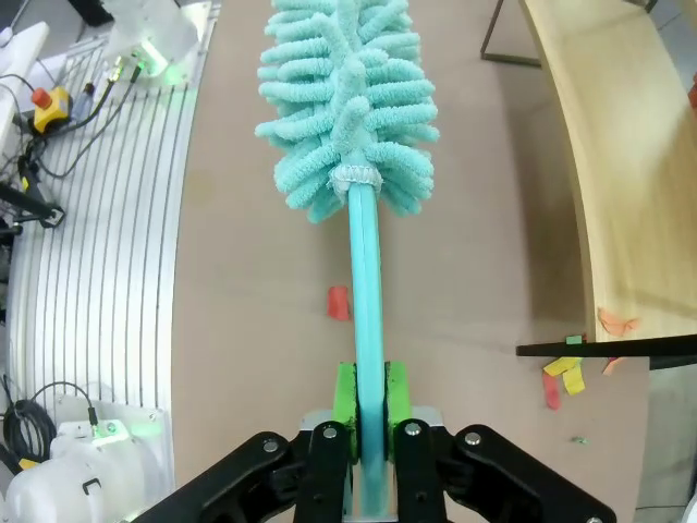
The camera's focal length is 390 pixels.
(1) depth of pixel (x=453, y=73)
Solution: Approx. 18.5 inches.
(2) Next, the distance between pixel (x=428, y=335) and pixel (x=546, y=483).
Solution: Approx. 13.3 inches.
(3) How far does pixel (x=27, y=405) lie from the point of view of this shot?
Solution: Approx. 21.2 inches.
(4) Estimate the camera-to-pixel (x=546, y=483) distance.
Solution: Approx. 3.1 inches.
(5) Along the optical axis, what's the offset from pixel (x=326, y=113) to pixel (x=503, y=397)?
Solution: Approx. 10.6 inches.
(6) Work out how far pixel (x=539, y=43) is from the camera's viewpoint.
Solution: Approx. 11.8 inches.
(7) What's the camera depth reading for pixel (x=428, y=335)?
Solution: Approx. 16.2 inches.
